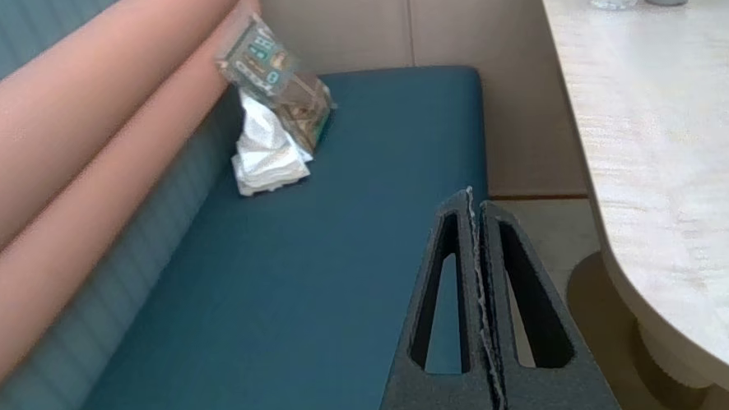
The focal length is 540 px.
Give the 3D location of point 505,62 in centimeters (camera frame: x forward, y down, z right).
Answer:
(139.3, -37.3, 37.1)

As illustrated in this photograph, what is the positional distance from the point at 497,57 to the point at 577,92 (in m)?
0.88

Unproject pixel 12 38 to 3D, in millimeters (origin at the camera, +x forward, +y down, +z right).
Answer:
(621, -177, -372)

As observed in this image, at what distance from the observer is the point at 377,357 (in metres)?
0.67

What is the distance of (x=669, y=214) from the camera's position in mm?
385

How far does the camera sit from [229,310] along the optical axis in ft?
2.57

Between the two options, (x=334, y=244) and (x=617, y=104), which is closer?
(x=617, y=104)

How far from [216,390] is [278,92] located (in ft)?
1.90

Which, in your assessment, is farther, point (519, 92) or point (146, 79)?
point (519, 92)

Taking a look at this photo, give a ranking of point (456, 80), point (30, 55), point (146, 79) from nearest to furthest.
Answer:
point (30, 55)
point (146, 79)
point (456, 80)

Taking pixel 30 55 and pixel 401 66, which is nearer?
pixel 30 55

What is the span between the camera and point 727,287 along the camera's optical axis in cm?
32.2

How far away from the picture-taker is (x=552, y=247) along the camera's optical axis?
1.43 m

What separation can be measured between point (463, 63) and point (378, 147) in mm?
478

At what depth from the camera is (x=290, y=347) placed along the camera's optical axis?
70.9 cm

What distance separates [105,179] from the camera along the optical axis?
694 mm

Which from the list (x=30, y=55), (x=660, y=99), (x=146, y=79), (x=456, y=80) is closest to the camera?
(x=660, y=99)

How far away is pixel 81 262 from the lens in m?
0.64

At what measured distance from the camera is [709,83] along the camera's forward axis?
21.42 inches

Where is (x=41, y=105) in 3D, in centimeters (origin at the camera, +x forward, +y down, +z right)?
(61.2, -10.5, -34.0)

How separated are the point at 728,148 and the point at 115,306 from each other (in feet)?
2.48

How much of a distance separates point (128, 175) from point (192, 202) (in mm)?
249

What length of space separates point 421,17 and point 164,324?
962 millimetres
